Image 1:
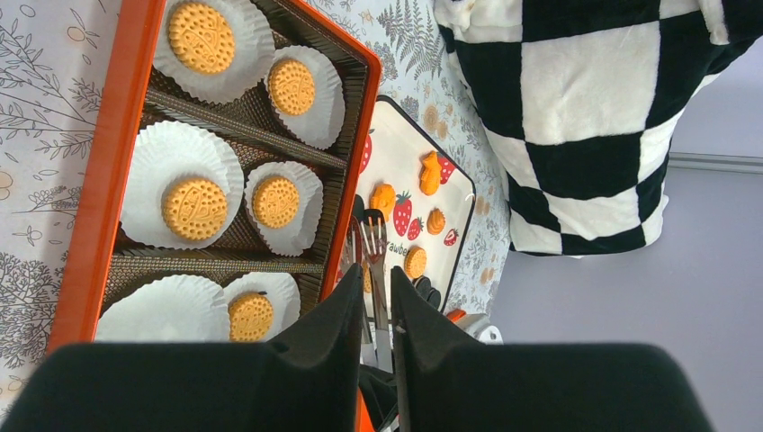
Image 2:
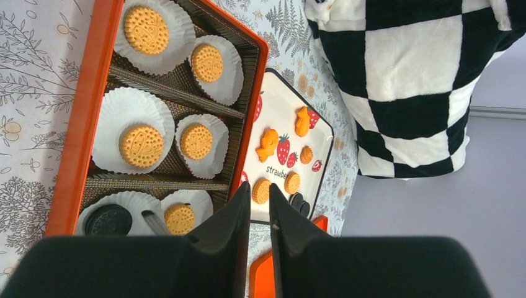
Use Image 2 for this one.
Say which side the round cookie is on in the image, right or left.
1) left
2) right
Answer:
1
